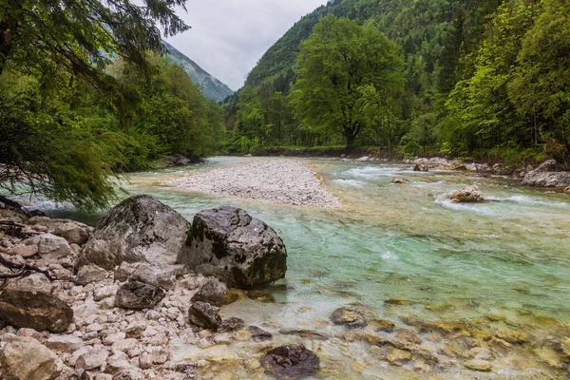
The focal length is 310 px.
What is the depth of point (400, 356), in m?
2.959
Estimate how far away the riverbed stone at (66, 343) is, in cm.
275.4
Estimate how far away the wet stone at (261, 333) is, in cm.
330.3
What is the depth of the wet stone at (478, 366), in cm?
284.8
